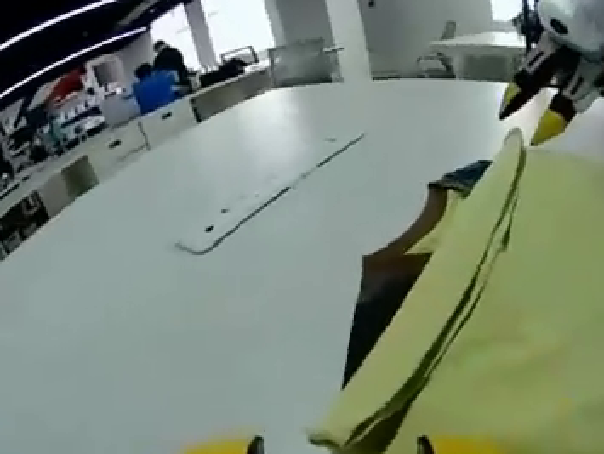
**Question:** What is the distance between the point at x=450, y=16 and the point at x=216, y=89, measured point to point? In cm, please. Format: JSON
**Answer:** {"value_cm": 323.3}

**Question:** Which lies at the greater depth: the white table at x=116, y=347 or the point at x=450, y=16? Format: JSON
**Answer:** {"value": "point at x=450, y=16"}

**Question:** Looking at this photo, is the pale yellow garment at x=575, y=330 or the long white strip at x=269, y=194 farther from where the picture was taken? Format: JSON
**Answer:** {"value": "long white strip"}

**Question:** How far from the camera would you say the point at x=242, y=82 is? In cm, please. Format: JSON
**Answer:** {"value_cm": 257.5}

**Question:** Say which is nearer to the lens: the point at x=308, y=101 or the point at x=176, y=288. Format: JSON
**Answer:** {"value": "point at x=176, y=288"}

